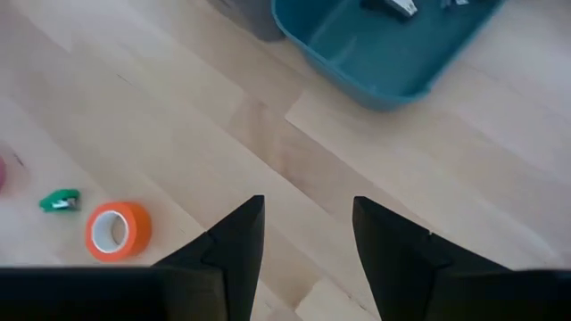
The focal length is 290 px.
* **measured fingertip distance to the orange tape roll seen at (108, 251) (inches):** 11
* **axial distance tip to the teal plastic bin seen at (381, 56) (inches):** 8
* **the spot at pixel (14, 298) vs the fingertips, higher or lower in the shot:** lower
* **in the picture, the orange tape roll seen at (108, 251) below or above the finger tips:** below
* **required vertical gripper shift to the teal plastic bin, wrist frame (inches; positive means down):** -2
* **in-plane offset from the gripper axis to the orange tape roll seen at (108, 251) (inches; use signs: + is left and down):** 7, 5
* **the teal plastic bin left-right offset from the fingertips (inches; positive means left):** -3
